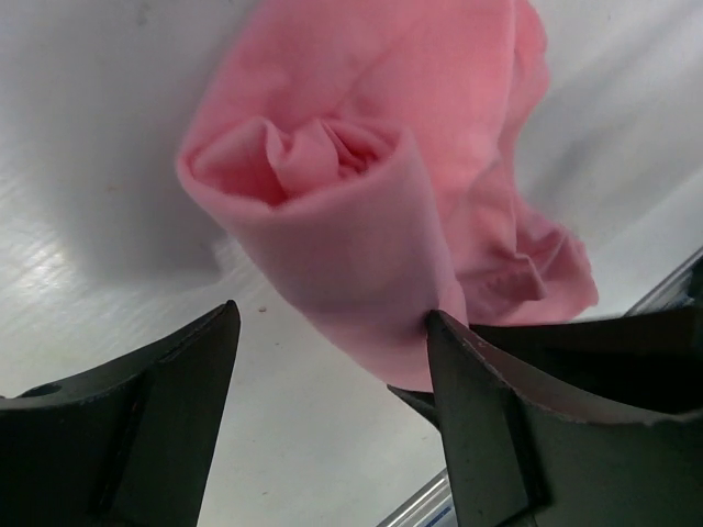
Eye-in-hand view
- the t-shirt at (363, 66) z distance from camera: 5.1 inches
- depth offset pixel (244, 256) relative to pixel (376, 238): 1.4 inches
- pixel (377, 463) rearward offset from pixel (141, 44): 7.9 inches
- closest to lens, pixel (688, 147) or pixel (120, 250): pixel (120, 250)
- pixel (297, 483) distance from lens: 10.7 inches
